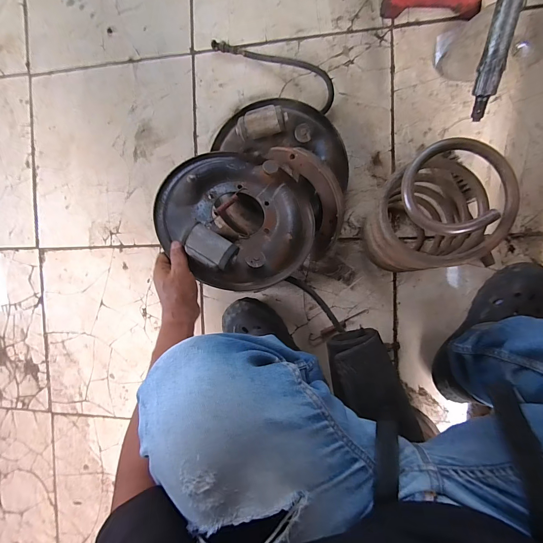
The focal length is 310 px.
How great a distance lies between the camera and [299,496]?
25.6 centimetres

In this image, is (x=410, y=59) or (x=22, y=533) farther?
(x=22, y=533)

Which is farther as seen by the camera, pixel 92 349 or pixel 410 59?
pixel 92 349

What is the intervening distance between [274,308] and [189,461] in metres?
0.46

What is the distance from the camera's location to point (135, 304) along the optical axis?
71.2cm

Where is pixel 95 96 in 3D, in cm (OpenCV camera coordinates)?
(-38.8, -38.5, 68.7)

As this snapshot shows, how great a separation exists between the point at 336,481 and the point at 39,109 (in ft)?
3.02

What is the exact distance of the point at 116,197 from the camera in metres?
0.71

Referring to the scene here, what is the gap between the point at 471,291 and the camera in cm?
59.7

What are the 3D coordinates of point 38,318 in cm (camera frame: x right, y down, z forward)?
(-56.7, 11.3, 75.9)

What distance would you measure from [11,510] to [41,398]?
30.2cm

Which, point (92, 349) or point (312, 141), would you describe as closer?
point (312, 141)

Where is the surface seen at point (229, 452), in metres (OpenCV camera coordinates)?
(-0.029, 0.126, 0.217)

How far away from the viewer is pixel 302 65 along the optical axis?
2.018 ft

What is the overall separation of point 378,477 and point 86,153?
0.81 m

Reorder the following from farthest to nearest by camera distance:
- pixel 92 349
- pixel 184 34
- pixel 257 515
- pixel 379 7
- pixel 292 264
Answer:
pixel 92 349 → pixel 184 34 → pixel 379 7 → pixel 292 264 → pixel 257 515

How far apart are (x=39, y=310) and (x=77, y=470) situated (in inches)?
15.89

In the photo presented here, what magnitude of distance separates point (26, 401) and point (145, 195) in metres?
0.60

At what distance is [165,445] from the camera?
0.22 metres

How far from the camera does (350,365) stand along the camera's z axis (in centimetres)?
47.4

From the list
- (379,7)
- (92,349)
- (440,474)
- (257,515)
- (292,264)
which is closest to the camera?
(257,515)

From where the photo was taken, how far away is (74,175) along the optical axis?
2.364ft

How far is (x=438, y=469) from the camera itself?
13.72 inches
